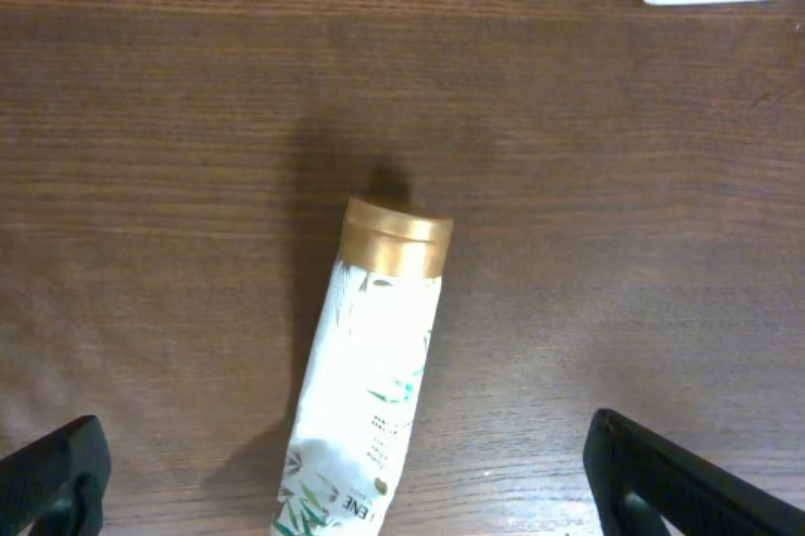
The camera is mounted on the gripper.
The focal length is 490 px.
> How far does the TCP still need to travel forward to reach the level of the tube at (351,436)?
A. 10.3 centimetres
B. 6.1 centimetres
A.
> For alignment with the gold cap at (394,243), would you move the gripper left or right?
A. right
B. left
A.
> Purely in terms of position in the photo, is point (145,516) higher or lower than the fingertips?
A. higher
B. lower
B.
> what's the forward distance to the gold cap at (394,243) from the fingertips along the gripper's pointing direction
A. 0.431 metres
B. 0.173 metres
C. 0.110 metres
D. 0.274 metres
C.
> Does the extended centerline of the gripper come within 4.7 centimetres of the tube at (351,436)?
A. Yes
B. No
B.
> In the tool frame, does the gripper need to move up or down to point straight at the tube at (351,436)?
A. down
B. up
A.
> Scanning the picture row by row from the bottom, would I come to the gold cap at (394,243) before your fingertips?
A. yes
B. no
B.
